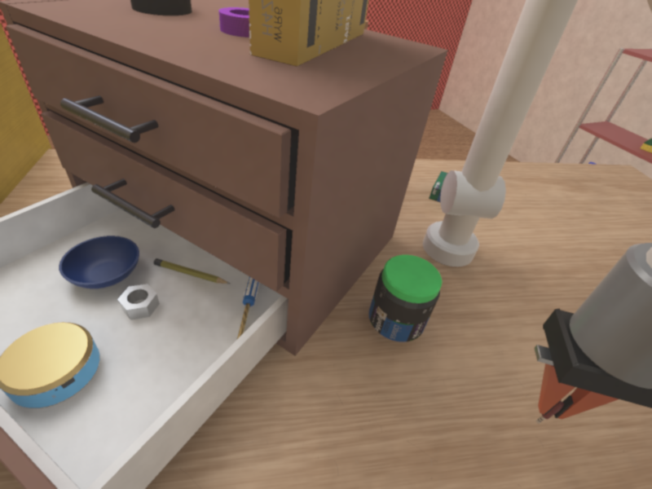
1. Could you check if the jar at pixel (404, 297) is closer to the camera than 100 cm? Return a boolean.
True
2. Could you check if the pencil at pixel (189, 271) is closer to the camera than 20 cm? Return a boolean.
False
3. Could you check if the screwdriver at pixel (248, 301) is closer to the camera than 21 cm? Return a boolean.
False
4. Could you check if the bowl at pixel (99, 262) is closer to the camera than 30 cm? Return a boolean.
False
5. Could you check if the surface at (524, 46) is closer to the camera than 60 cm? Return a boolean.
True
